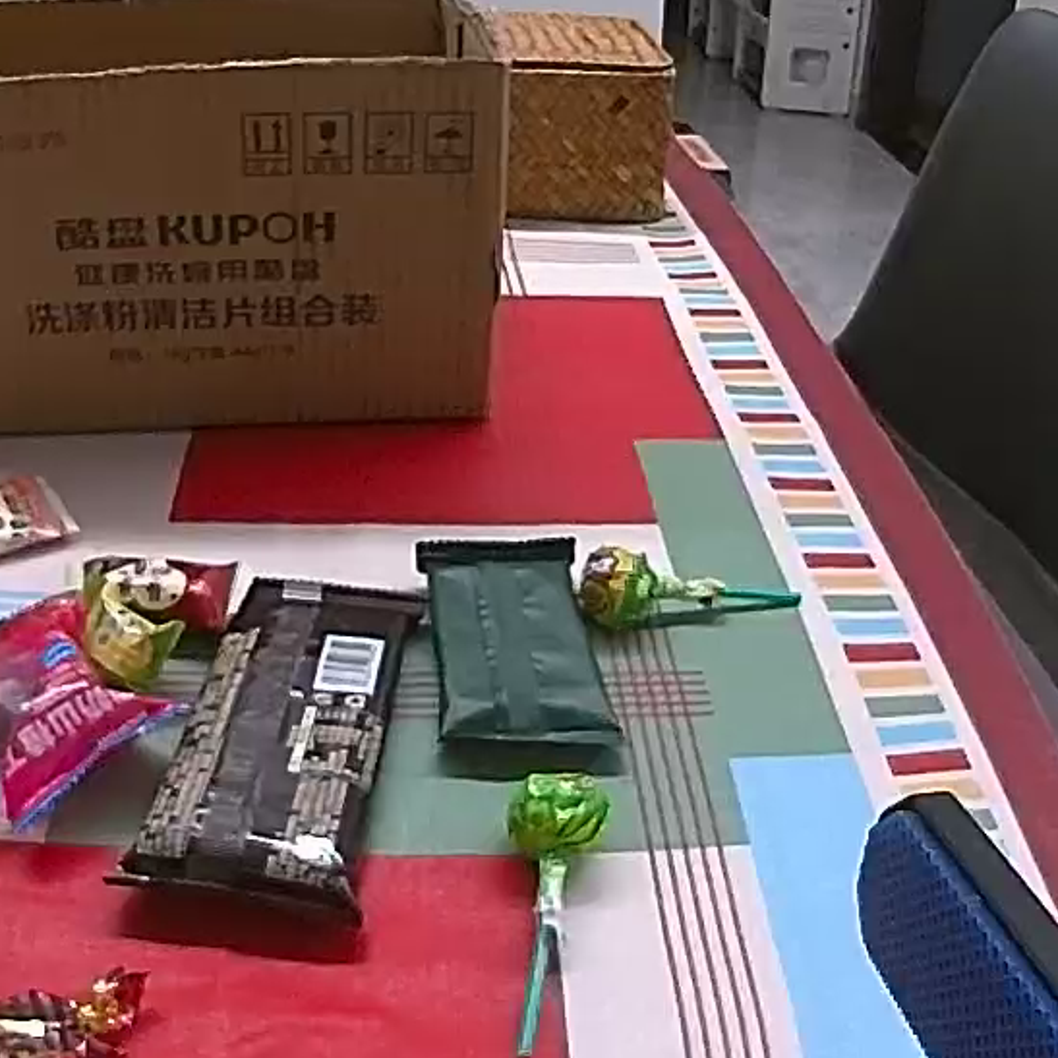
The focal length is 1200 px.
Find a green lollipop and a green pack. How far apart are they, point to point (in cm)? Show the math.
Green lollipop: pixel (554, 828), depth ≈ 27.9 cm
Green pack: pixel (511, 664), depth ≈ 34.4 cm
Gap across the image ≈ 3.0 cm
Depth gap = 34.4 - 27.9 = 6.5 cm
Total distance = √(gap across the image² + depth gap²) = √(3.0² + 6.5²) = 7.2 cm
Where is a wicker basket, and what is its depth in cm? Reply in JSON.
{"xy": [579, 113], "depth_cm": 64.6}
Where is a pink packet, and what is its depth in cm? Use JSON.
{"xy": [47, 712], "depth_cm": 30.2}
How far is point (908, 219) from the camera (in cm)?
89.9
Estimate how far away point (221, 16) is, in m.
0.518
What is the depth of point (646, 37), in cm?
69.6
